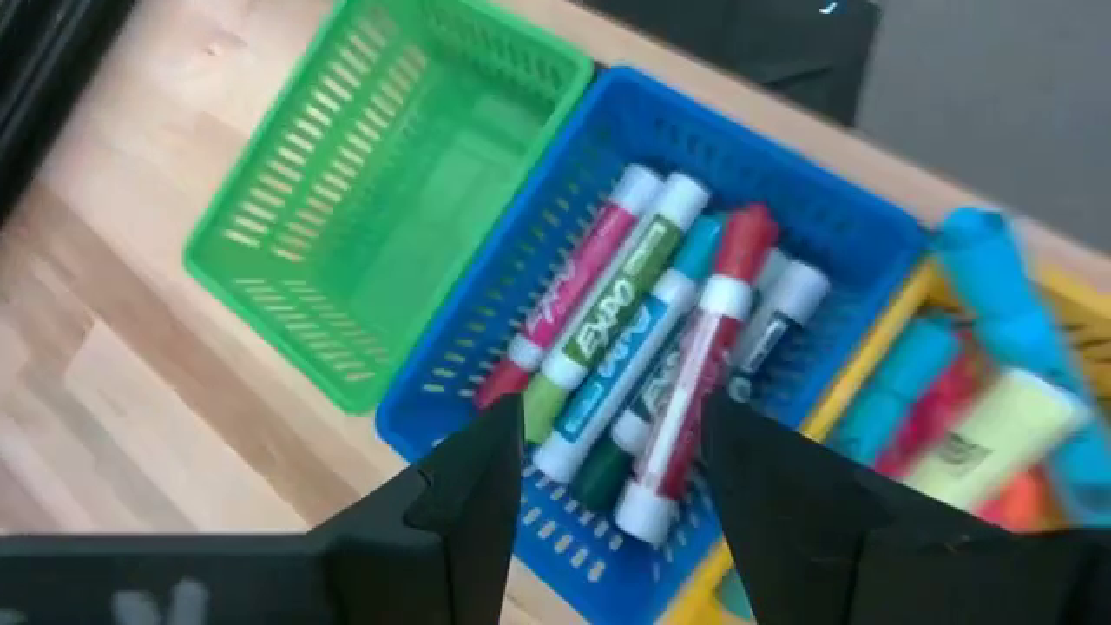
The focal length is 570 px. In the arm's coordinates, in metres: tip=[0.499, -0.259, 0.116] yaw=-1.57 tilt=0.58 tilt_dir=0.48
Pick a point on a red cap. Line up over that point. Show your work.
Red cap: at (750, 236)
Where the gripper would land: (662, 407)
Offset right in the image ~ 0.031 m
Offset up in the image ~ 0.057 m
Image right, in the arm's axes = (cos(yaw), sin(yaw)) = (cos(-1.57), sin(-1.57)) = (0.001, -1.000)
Image up, in the arm's axes = (-sin(yaw), cos(yaw)) = (1.000, 0.001)
Move = offset right * image right + offset up * image up = 0.031 * (0.001, -1.000) + 0.057 * (1.000, 0.001) = (0.057, -0.031) m
Target = tip + move = (0.499, -0.259) + (0.057, -0.031) = (0.556, -0.290) m
Length of the move = sqrt(0.057**2 + (-0.031)**2) = 0.065 m
Lined up before the move (within 0.02 m)? 0.065 >= 0.02, so no
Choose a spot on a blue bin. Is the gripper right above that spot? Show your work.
Blue bin: at (637, 122)
Where the gripper would land: (662, 407)
Offset right in the image ~ -0.006 m
Offset up in the image ~ 0.102 m
Image right, in the arm's axes = (cos(yaw), sin(yaw)) = (cos(-1.57), sin(-1.57)) = (0.001, -1.000)
Image up, in the arm's axes = (-sin(yaw), cos(yaw)) = (1.000, 0.001)
Move = offset right * image right + offset up * image up = -0.006 * (0.001, -1.000) + 0.102 * (1.000, 0.001) = (0.102, 0.006) m
Target = tip + move = (0.499, -0.259) + (0.102, 0.006) = (0.601, -0.253) m
Length of the move = sqrt(0.102**2 + 0.006**2) = 0.102 m
Lined up (within 0.02 m)? 0.102 >= 0.02, so no
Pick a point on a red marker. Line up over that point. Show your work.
Red marker: at (653, 488)
Where the gripper would land: (662, 407)
Offset right in the image ~ -0.003 m
Offset up in the image ~ -0.027 m
Image right, in the arm's axes = (cos(yaw), sin(yaw)) = (cos(-1.57), sin(-1.57)) = (0.001, -1.000)
Image up, in the arm's axes = (-sin(yaw), cos(yaw)) = (1.000, 0.001)
Move = offset right * image right + offset up * image up = -0.003 * (0.001, -1.000) + (-0.027) * (1.000, 0.001) = (-0.027, 0.003) m
Target = tip + move = (0.499, -0.259) + (-0.027, 0.003) = (0.472, -0.256) m
Length of the move = sqrt((-0.027)**2 + 0.003**2) = 0.027 m
Lined up before the move (within 0.02 m)? 0.027 >= 0.02, so no
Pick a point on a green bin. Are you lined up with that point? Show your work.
Green bin: at (429, 96)
Where the gripper would land: (662, 407)
Offset right in the image ~ -0.109 m
Offset up in the image ~ 0.145 m
Image right, in the arm's axes = (cos(yaw), sin(yaw)) = (cos(-1.57), sin(-1.57)) = (0.001, -1.000)
Image up, in the arm's axes = (-sin(yaw), cos(yaw)) = (1.000, 0.001)
Move = offset right * image right + offset up * image up = -0.109 * (0.001, -1.000) + 0.145 * (1.000, 0.001) = (0.145, 0.109) m
Target = tip + move = (0.499, -0.259) + (0.145, 0.109) = (0.644, -0.150) m
Length of the move = sqrt(0.145**2 + 0.109**2) = 0.181 m
Lined up (within 0.02 m)? 0.181 >= 0.02, so no
